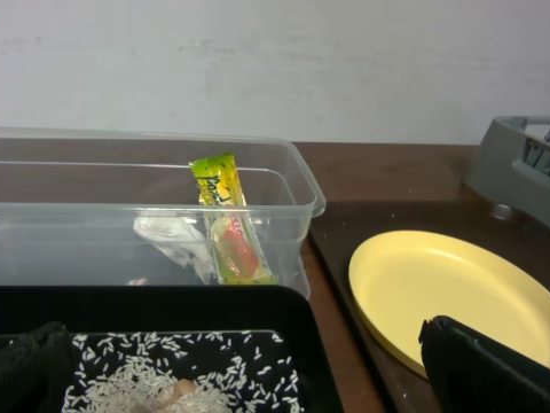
Could you estimate how far the spot at pixel <37, 275> is from the camera?
around 25.7 cm

Depth to the spot at pixel <537, 67>, please.
around 68.0 cm

I need to know if the spot at pixel <447, 193> is closer than 30 cm to the camera. Answer yes or no.
no

Length of the straight line joining the spot at pixel <537, 67> and the spot at pixel <36, 213>?
around 79.8 cm

Which one is more distant from the lens: the spot at pixel <238, 172> or the spot at pixel <31, 381>?
the spot at pixel <238, 172>

Order the spot at pixel <361, 372> and the spot at pixel <36, 213> by distance to the camera: which is closest?
the spot at pixel <36, 213>

